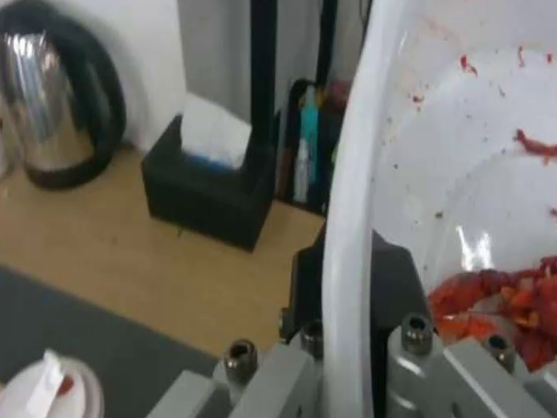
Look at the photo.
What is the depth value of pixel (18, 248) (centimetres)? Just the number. 67.6
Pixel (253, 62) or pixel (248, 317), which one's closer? pixel (248, 317)
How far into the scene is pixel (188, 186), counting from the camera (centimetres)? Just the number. 64.9
